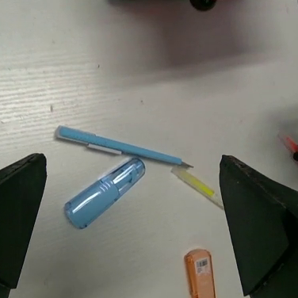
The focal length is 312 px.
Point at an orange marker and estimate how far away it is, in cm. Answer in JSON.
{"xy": [201, 279], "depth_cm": 31.3}
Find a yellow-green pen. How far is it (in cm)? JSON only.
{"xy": [197, 187], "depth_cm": 33.6}
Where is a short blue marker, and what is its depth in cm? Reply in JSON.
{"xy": [102, 193], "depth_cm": 28.2}
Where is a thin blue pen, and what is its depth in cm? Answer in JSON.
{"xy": [120, 146], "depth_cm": 29.2}
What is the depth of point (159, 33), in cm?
33.9
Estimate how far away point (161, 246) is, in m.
0.313
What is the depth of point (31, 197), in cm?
13.1
